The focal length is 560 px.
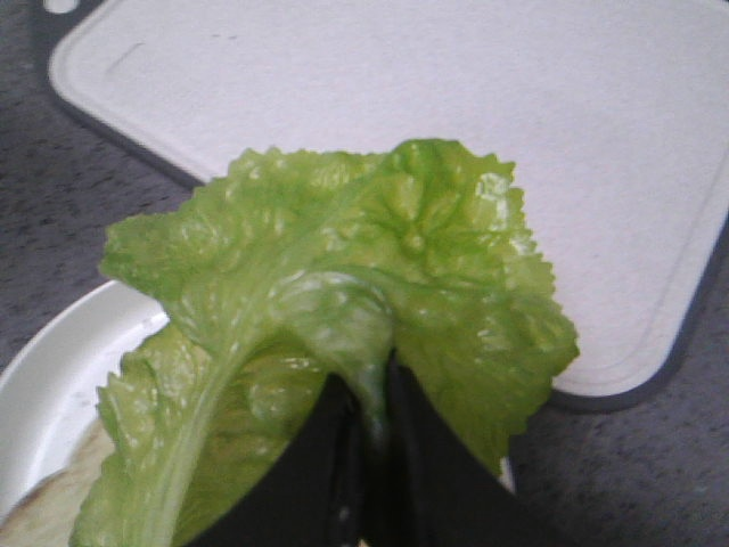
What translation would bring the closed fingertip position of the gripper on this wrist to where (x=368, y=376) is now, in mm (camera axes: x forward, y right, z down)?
(5, -1, -7)

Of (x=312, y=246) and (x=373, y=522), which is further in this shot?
(x=312, y=246)

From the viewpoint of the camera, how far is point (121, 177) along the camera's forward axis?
0.255m

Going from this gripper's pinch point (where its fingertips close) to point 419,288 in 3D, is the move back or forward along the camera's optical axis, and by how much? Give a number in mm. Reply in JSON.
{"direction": "forward", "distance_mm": 21}

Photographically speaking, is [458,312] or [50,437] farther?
[50,437]

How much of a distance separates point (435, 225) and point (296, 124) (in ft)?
0.438

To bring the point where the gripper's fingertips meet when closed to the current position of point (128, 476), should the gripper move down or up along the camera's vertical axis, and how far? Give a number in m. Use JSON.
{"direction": "down", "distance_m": 0.019}

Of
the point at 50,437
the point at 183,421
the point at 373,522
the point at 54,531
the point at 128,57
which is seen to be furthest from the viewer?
the point at 128,57

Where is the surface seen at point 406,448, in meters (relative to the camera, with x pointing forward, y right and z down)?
(0.082, 0.007, 0.027)

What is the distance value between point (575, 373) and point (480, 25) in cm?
17.8

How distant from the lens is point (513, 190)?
0.509 feet

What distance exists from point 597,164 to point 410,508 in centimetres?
22.4

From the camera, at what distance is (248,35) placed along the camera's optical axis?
0.281m

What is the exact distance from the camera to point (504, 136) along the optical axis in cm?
26.1

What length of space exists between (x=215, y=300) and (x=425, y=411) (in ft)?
0.209

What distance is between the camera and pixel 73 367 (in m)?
0.215

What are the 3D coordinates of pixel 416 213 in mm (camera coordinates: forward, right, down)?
(147, 15, -12)

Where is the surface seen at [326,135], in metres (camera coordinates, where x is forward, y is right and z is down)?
(0.259, -0.016, -0.058)

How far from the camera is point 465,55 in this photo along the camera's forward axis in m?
0.279

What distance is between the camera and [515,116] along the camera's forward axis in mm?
265

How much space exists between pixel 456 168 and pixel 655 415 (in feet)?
0.448

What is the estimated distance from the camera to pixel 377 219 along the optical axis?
0.471 ft

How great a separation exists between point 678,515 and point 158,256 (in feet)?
0.654

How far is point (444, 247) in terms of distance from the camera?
0.148m

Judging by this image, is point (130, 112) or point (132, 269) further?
point (130, 112)

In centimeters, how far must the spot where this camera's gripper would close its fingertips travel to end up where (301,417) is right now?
1.9

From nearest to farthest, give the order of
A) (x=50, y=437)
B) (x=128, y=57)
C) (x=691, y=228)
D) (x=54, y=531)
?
(x=54, y=531)
(x=50, y=437)
(x=691, y=228)
(x=128, y=57)
